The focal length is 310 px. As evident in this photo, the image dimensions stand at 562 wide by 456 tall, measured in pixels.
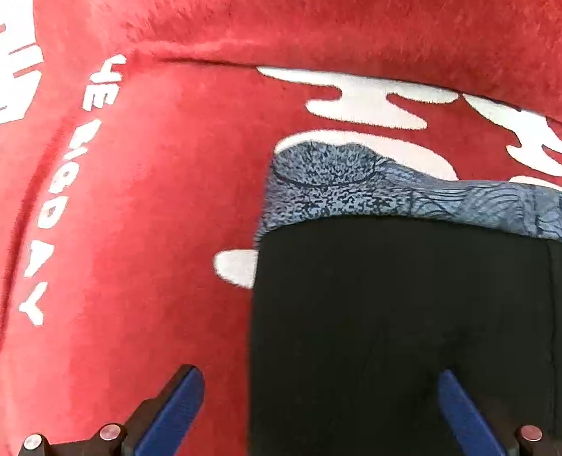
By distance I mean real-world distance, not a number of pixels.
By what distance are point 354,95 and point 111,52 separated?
26.9 cm

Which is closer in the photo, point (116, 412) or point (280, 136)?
point (116, 412)

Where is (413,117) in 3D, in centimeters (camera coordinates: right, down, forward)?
(11.1, -10.1, 24.2)

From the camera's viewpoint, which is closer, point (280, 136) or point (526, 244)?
point (526, 244)

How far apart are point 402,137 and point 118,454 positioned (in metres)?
0.262

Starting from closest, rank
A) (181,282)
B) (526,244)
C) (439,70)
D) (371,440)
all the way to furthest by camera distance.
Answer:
(371,440) → (526,244) → (181,282) → (439,70)

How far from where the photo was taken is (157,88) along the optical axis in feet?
0.839

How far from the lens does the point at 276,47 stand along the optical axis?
10.11 inches

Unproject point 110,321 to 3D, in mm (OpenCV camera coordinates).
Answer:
(-114, 56, 176)

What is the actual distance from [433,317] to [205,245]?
0.458 ft

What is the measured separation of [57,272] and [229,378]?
0.503 feet

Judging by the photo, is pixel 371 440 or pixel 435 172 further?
pixel 435 172

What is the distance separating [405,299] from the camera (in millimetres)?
129

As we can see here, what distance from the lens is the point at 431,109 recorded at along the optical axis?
0.247 meters

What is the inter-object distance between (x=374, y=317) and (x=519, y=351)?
0.079m

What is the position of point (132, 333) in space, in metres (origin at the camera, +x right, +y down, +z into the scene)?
(-0.097, 0.063, 0.173)

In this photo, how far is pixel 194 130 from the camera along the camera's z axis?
9.17 inches

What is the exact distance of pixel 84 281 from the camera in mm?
186

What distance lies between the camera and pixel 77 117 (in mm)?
252

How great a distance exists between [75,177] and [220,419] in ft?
0.730

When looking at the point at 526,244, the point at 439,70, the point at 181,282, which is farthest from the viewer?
the point at 439,70

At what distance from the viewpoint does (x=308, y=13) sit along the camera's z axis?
0.742 feet

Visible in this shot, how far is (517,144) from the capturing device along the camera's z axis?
0.806 ft
